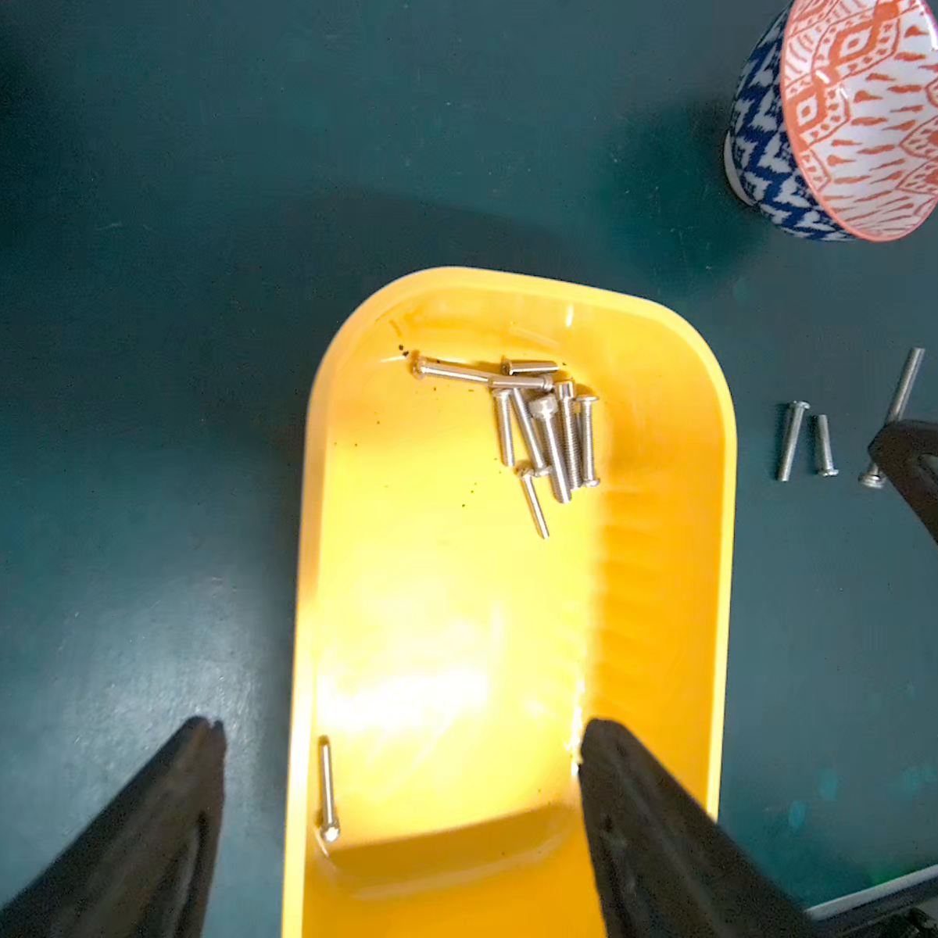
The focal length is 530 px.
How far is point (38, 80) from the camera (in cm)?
17.9
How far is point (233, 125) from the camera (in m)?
0.20
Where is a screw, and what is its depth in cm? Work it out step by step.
Pixel: (800, 405)
Endpoints: (778, 479), (800, 401)
Size in the image = √((800 - 778)² + (479 - 401)²) = 81 px
Actual size ≈ 4.1 cm
Depth = focal length × actual size / size in the image = 530 × 4.1 / 81 = 26.8 cm
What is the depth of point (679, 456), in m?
0.21
